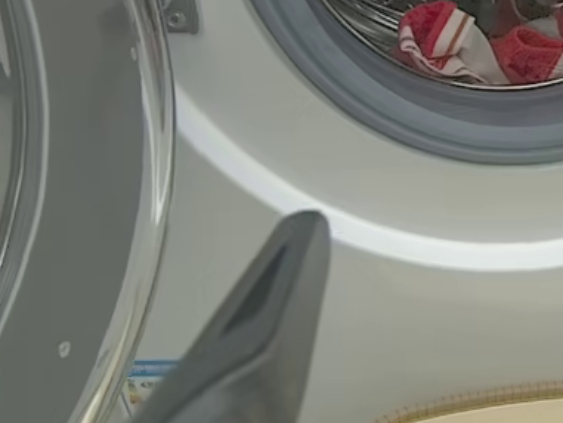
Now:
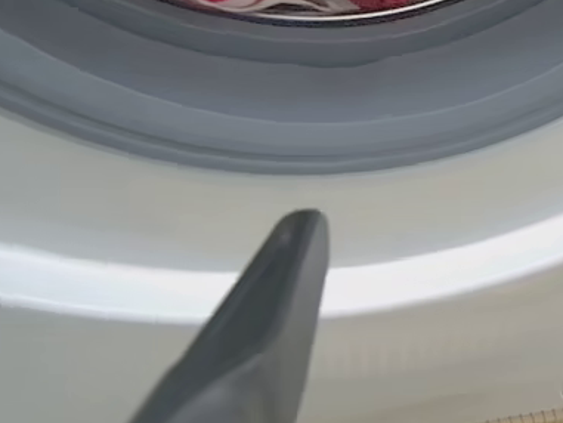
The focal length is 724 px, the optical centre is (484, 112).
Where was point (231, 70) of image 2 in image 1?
[447, 102]
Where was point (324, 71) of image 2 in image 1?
[499, 109]
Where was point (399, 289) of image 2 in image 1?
[537, 268]
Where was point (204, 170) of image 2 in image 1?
[427, 159]
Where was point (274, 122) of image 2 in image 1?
[471, 128]
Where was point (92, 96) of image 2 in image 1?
[381, 100]
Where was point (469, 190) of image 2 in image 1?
out of view
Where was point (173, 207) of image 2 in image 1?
[405, 185]
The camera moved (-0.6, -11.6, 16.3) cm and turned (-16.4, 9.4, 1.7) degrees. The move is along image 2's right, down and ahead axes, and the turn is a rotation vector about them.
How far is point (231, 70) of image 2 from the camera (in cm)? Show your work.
In image 1: (447, 102)
Lens distortion: small
With the camera's turn undone = (447, 102) rotated by (16.4, -9.4, -1.7) degrees = (317, -112)
Shift in y = -112 - 70 = -182 px
Pixels from centre = -112 - 112 = -224 px
Depth = (focal length * move down - pixels from centre * move ahead) / shift = (724 * (-11.6) - (-224) * 16.3) / (-182) = (-8398.4 - (-3651.2)) / (-182) = -4747.2 / (-182) = 26.1 cm
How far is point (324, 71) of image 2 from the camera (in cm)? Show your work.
In image 1: (499, 109)
Lens distortion: small
With the camera's turn undone = (499, 109) rotated by (16.4, -9.4, -1.7) degrees = (373, -105)
Shift in y = -105 - 71 = -176 px
Pixels from centre = -105 - 112 = -217 px
Depth = (focal length * move down - pixels from centre * move ahead) / shift = (724 * (-11.6) - (-217) * 16.3) / (-176) = (-8398.4 - (-3537.1)) / (-176) = -4861.3 / (-176) = 27.6 cm
